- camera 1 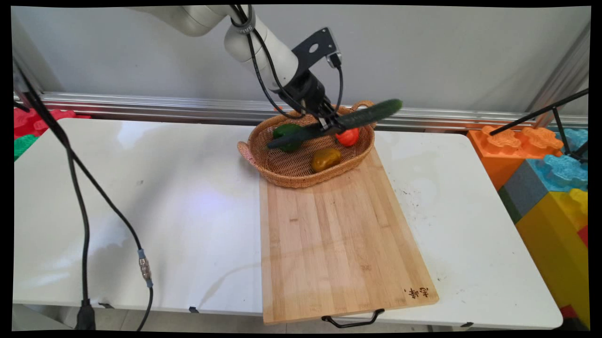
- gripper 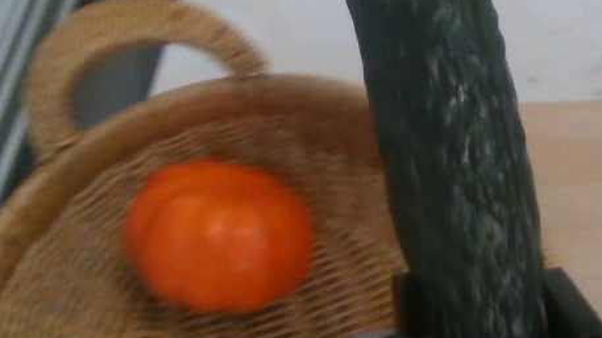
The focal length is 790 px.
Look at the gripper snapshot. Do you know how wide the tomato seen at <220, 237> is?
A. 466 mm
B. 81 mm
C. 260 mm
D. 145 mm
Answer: B. 81 mm
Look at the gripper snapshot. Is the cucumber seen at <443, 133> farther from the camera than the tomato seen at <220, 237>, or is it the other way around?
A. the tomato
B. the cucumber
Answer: A. the tomato
